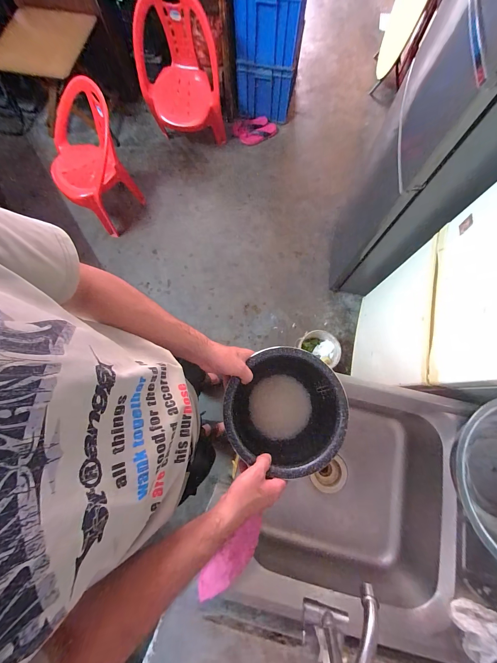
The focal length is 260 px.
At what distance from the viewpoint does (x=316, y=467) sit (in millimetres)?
461

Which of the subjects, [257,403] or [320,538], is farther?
[320,538]

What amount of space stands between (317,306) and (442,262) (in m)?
0.790

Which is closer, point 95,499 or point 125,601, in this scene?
point 95,499

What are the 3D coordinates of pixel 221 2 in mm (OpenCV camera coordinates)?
(-140, -1698, 1336)

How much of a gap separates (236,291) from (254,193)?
726mm

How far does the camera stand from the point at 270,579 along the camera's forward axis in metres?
0.559

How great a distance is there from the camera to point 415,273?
3.319 feet

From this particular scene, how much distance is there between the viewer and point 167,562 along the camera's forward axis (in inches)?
13.25

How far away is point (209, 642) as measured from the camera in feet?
1.528

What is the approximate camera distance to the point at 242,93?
1.800 metres

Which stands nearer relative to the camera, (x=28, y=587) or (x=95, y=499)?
(x=28, y=587)

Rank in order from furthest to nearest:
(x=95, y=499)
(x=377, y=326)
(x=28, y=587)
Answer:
1. (x=377, y=326)
2. (x=95, y=499)
3. (x=28, y=587)

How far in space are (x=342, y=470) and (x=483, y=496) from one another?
31.6 centimetres

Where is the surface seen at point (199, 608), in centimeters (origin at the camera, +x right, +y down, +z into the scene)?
(-10.1, 56.7, 53.1)

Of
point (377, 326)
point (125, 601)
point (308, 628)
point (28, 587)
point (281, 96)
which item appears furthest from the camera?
point (281, 96)

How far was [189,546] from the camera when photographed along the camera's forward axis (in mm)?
349

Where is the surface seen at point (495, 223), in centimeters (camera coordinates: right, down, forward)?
(58.9, -25.9, 61.9)

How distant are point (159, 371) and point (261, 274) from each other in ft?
4.372

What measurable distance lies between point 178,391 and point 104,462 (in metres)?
0.139

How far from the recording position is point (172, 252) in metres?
1.622

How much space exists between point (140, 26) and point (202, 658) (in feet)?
8.291

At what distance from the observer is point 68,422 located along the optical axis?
21.6 centimetres
